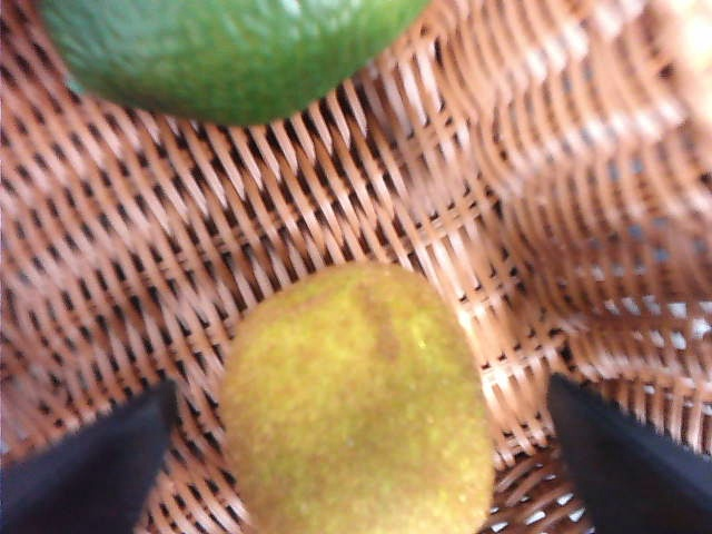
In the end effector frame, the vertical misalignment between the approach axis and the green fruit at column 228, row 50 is eight centimetres up.
